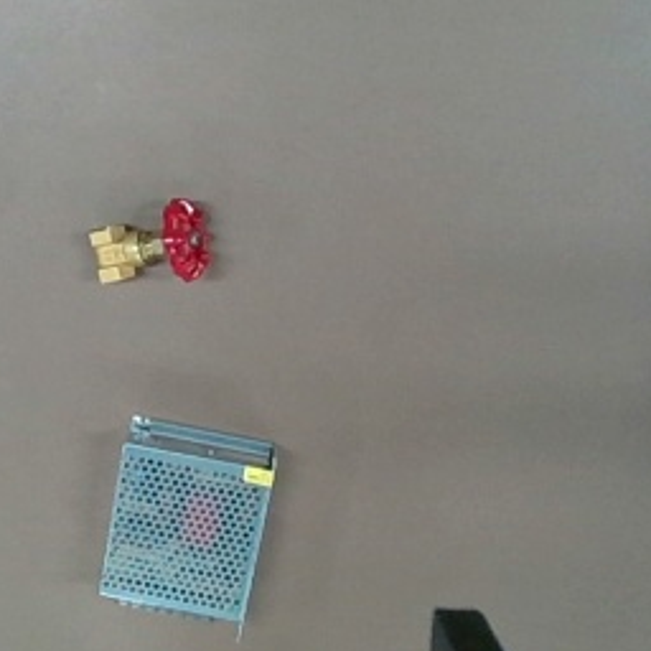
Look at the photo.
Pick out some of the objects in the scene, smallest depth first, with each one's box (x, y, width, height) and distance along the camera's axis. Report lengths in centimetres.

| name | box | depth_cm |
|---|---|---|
| brass valve | [89, 198, 122, 87] | 62.5 |
| metal mesh box | [99, 415, 176, 208] | 64.2 |

